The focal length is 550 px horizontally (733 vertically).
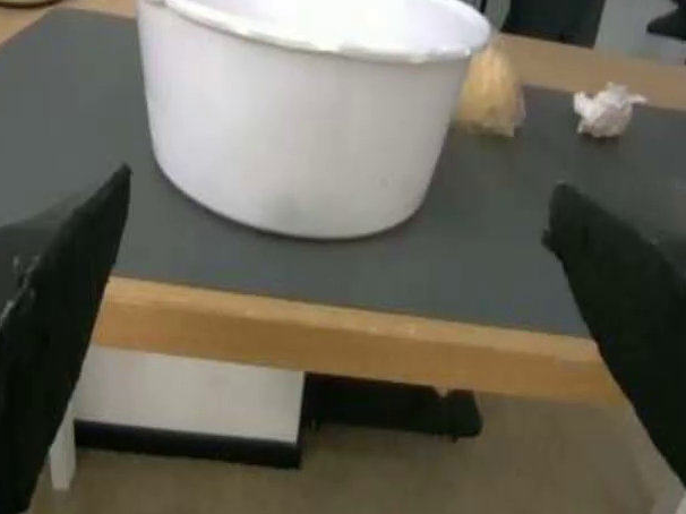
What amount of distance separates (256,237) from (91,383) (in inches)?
37.41

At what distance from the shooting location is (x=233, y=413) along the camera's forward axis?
1.162 m

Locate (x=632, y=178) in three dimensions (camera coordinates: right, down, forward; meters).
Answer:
(0.239, -0.050, 0.476)

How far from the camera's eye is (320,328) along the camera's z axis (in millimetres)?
264

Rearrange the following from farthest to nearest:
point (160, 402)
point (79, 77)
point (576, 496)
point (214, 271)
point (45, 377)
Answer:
point (576, 496) > point (160, 402) > point (79, 77) > point (214, 271) > point (45, 377)

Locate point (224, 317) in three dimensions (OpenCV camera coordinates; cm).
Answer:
(-5.6, 2.1, 25.7)

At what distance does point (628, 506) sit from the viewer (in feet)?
4.522

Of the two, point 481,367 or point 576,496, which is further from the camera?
point 576,496

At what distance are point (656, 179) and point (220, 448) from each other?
3.081ft

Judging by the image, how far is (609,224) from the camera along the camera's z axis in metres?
0.113

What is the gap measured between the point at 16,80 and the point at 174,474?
2.872ft

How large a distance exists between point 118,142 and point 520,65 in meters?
0.561

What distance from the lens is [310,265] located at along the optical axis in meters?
0.293

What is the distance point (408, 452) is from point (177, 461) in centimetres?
52.7

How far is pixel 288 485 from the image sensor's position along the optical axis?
1.186 meters

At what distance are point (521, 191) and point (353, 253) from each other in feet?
0.546

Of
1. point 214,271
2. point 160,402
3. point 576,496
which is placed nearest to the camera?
point 214,271

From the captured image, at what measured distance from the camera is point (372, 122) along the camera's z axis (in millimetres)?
277

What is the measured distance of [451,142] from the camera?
46.4cm

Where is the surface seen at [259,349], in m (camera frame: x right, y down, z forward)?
(-0.040, 0.033, 0.266)

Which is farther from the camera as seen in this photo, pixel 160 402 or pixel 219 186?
pixel 160 402

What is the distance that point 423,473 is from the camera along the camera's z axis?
4.250ft
